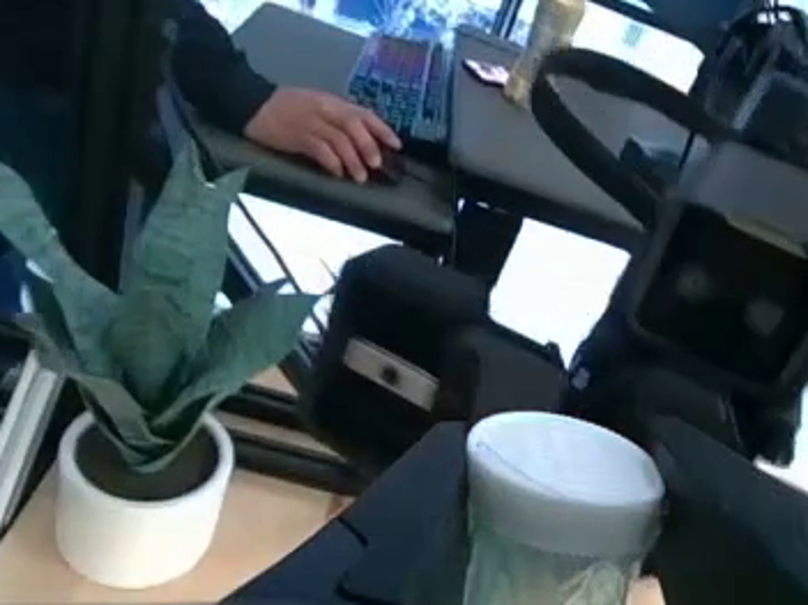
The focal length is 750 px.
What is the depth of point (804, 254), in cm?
18.9
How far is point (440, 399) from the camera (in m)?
0.193
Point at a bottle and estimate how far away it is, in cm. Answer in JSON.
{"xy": [560, 1], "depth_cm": 93.9}
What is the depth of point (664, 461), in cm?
9.4
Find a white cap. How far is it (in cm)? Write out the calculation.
Location: (565, 481)
Edge pixels: (470, 472), (662, 496)
Size in pixels = sqrt((662 - 470)^2 + (496 - 472)^2) = 193 px
Real size ≈ 2.4 cm
Distance from the camera = focal length * real size / size in pixels = 750 * 2.4 / 193 = 9.3 cm
